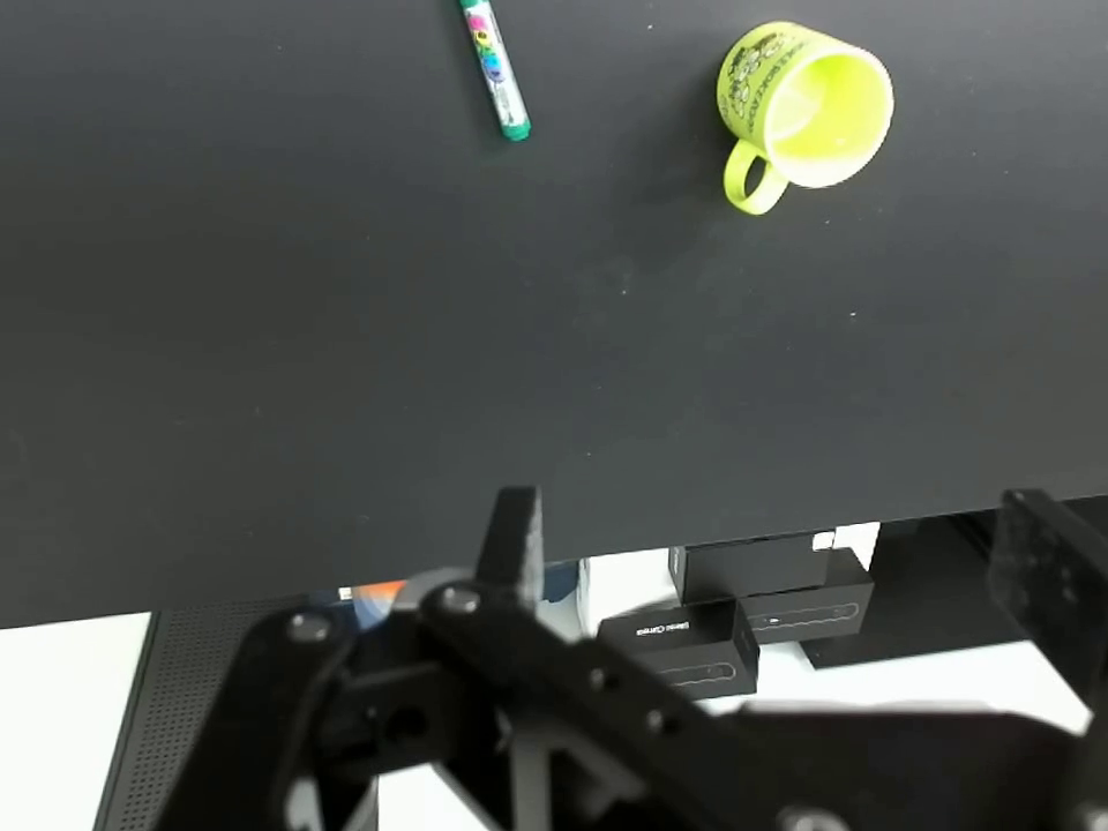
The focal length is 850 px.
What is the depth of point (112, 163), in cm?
53.8
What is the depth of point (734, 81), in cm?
57.3
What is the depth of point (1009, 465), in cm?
90.9
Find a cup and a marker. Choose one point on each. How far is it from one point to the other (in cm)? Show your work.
Cup: at (807, 99), depth ≈ 59.8 cm
Marker: at (503, 105), depth ≈ 55.7 cm
Gap in the image plane ≈ 21.0 cm
Depth gap = 59.8 - 55.7 = 4.1 cm
Straight-line distance = sqrt(gap in the image plane^2 + depth gap^2) = sqrt(21.0^2 + 4.1^2) = 21.4 cm
